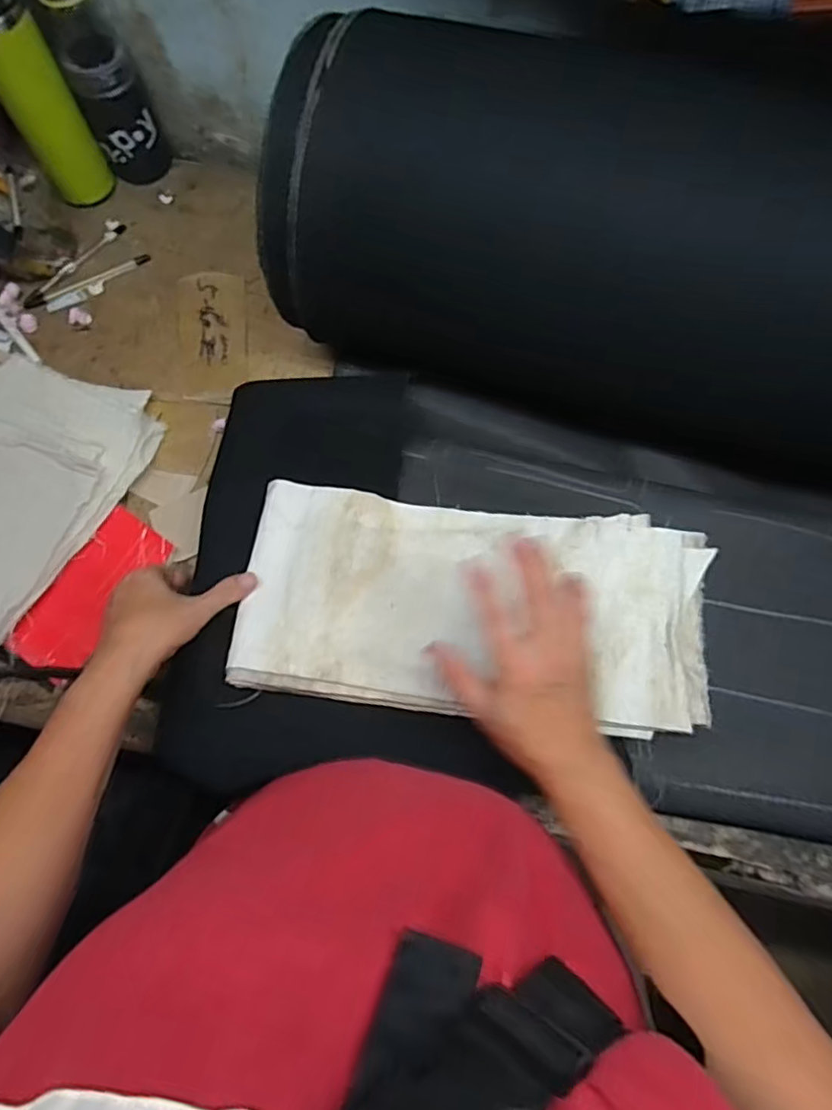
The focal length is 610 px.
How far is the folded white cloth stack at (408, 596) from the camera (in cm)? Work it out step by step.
Endpoints: (238, 611), (708, 671)
True span ≈ 38.7 cm
Span in pixels = sqrt((708 - 238)^2 + (671 - 611)^2) = 474 px
Depth = focal length * true span / span in pixels = 610 * 38.7 / 474 = 49.8 cm
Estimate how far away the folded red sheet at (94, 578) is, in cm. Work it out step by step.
Endpoints: (146, 524), (30, 668)
True span ≈ 16.2 cm
Span in pixels = sqrt((146 - 30)^2 + (668 - 524)^2) = 185 px
Depth = focal length * true span / span in pixels = 610 * 16.2 / 185 = 53.4 cm
